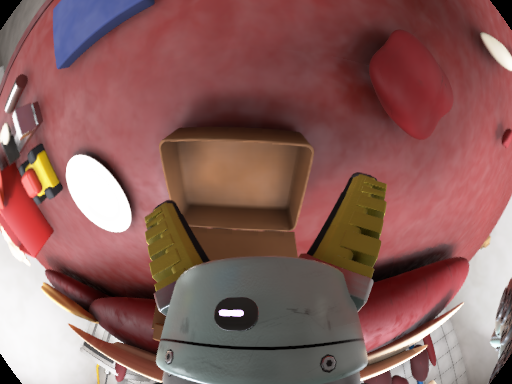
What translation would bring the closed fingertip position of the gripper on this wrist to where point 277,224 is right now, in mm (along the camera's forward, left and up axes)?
(124, -25, -35)

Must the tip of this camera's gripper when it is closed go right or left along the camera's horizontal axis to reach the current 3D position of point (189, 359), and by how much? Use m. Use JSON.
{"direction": "left", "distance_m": 0.018}

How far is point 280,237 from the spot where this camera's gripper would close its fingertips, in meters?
0.124

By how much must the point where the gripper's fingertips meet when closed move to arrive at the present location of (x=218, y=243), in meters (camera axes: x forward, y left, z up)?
(0.098, 0.050, -0.055)

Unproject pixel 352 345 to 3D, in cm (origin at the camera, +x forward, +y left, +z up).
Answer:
(2.8, -2.3, -3.6)

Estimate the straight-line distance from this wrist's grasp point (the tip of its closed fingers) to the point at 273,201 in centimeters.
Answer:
14.8

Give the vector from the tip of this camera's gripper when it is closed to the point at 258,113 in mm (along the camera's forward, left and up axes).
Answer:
(80, 1, 100)

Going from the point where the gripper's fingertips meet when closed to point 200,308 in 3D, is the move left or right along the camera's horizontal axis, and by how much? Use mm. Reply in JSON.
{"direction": "left", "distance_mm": 17}

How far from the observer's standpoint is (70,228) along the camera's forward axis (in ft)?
1.090

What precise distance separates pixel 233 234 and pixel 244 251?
0.028 m

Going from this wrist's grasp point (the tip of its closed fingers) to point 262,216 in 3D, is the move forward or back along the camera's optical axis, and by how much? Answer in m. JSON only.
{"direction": "forward", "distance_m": 0.135}

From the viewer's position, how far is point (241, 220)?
24.4cm

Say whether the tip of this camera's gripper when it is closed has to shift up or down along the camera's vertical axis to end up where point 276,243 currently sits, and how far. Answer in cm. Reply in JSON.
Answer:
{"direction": "down", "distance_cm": 5.6}

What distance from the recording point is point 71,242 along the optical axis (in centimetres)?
37.6

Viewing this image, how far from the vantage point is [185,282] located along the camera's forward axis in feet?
0.150

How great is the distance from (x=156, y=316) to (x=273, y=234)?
0.174 meters

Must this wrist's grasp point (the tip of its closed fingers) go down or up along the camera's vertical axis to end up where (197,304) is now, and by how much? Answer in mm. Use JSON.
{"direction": "down", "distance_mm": 18}

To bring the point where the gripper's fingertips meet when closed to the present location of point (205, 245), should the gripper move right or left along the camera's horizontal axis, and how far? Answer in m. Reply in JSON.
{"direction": "left", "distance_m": 0.066}

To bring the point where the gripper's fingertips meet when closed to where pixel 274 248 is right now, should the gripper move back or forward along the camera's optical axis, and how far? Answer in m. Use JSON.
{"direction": "forward", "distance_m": 0.098}

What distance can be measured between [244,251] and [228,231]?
35 mm
